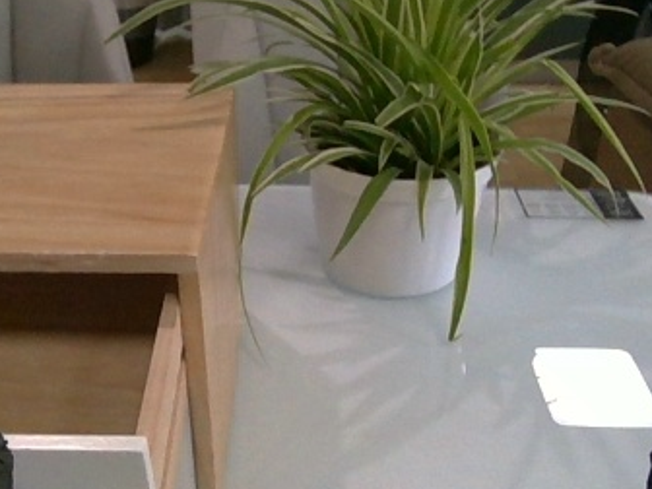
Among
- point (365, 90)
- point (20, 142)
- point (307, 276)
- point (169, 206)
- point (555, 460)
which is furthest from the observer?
point (307, 276)

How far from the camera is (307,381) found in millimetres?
639

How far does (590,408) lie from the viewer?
0.626 m

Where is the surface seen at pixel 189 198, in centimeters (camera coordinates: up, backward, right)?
(2.6, -43.9, -7.8)

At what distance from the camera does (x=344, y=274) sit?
0.743m

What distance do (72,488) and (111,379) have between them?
133 millimetres

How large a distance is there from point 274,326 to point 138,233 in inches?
12.43

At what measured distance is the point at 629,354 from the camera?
694 mm

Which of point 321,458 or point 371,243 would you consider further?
point 371,243

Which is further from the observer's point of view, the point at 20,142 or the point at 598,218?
the point at 598,218

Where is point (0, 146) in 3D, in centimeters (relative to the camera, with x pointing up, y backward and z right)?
(6.5, -50.1, -21.5)

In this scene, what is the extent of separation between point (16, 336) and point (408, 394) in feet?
1.036

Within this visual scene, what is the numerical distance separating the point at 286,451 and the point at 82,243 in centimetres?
25.3

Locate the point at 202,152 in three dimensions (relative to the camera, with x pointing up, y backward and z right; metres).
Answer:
(0.059, -0.500, -0.080)

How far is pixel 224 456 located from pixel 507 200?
21.68 inches

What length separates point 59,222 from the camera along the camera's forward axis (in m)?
0.411

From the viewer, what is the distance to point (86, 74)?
1.182 meters

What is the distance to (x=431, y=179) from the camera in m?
0.647

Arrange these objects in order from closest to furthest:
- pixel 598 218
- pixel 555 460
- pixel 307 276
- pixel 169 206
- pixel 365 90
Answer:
pixel 169 206
pixel 555 460
pixel 365 90
pixel 307 276
pixel 598 218

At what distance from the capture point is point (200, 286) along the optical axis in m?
0.397

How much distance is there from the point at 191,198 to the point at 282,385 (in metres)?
0.243

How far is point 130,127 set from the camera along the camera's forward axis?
533 millimetres

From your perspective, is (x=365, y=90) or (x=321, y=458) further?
(x=365, y=90)
